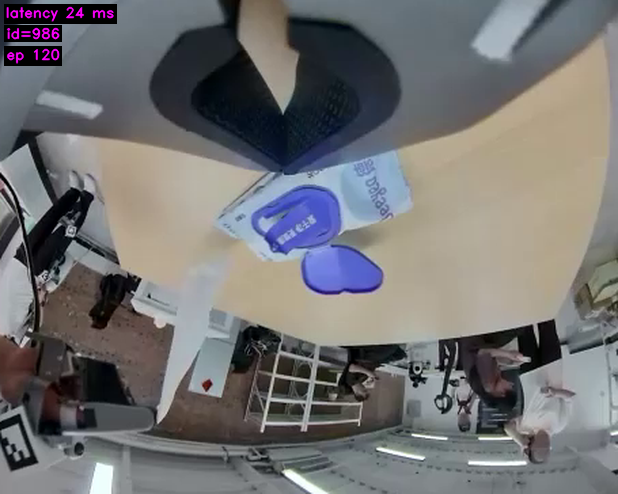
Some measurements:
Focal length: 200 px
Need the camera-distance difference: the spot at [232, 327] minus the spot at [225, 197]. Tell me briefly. Around 2.76 m, I think.
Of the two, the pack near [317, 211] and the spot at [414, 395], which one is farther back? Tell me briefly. It would be the spot at [414, 395].
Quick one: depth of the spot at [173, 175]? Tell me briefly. Looks like 0.24 m.
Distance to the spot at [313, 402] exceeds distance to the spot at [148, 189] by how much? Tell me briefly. About 3.23 m further away.
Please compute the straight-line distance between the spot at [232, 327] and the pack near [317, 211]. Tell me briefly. The distance is about 3.37 m.
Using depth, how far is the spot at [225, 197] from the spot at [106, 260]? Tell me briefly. Close to 3.83 m.
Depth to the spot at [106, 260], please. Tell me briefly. 2.42 m from the camera.
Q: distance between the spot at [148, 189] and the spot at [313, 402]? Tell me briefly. About 4.60 m apart.
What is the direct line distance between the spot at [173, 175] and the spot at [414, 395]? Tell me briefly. That's roughly 8.67 m.
